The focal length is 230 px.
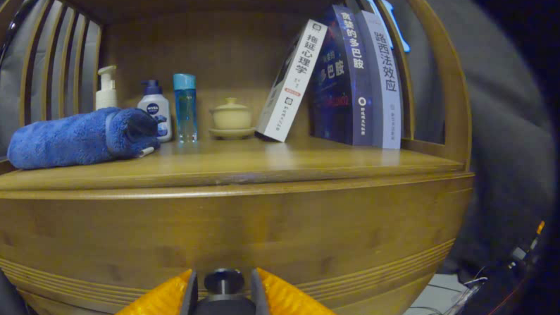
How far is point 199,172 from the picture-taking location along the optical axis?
134mm

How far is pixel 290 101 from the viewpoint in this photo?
1.068 ft

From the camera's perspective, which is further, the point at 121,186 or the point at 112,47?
the point at 112,47

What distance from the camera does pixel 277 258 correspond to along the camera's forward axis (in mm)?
138

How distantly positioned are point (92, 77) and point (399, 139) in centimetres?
58.0

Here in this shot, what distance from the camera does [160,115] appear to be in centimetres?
36.5

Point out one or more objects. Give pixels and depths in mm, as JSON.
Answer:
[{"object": "knob", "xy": [224, 283], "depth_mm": 110}]

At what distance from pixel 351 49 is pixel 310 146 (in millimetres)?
179

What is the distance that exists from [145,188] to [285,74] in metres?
0.297

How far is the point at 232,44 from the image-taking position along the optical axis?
17.47 inches

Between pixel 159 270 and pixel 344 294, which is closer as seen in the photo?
pixel 159 270

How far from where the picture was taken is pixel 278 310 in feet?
0.278

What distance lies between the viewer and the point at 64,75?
23.7cm

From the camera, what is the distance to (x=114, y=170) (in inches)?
5.36

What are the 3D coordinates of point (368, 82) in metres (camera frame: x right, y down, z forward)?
(0.132, -0.124, 0.300)

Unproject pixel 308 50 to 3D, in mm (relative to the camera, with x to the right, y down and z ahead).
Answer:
(53, -188, 319)

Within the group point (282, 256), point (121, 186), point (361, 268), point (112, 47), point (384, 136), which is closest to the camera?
point (121, 186)

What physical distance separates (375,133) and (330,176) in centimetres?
19.6
